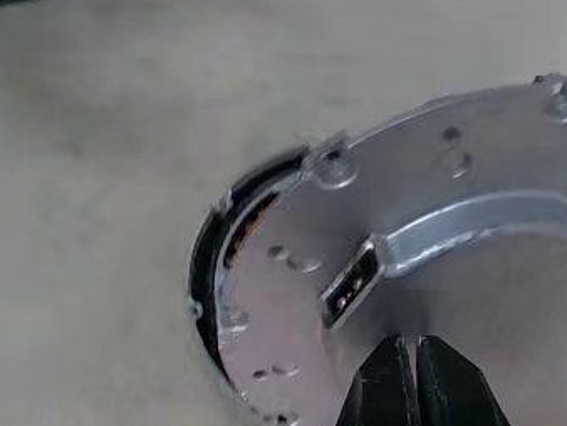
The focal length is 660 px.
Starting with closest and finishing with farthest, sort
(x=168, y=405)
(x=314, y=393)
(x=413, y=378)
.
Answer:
(x=413, y=378)
(x=314, y=393)
(x=168, y=405)

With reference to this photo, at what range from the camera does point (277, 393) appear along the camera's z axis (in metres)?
0.118

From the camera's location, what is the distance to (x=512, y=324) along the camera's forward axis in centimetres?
10.5

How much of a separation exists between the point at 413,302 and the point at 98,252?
12.7cm

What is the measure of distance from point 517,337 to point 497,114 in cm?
3.9

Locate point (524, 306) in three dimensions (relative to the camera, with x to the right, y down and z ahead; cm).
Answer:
(3.8, 1.5, 10.3)

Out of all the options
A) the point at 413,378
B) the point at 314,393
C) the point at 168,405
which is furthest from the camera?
the point at 168,405

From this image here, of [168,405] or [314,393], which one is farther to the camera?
[168,405]

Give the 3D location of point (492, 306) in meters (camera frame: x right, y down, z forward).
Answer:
(0.033, 0.015, 0.101)

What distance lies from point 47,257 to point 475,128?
147mm

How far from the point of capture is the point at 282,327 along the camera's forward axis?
10.7 cm

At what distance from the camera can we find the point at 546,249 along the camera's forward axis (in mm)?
96

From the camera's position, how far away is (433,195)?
0.315 feet

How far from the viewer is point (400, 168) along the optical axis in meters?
0.093

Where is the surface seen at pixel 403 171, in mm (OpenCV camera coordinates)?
(17, -6, 93)

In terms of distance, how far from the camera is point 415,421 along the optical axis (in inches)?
2.89

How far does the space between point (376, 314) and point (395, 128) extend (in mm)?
28

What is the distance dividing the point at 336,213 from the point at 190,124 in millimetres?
145

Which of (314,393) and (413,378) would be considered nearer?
(413,378)

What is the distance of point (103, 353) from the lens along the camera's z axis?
0.181m

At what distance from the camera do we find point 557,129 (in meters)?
0.093

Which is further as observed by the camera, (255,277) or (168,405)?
(168,405)

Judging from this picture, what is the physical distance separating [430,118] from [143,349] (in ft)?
0.391
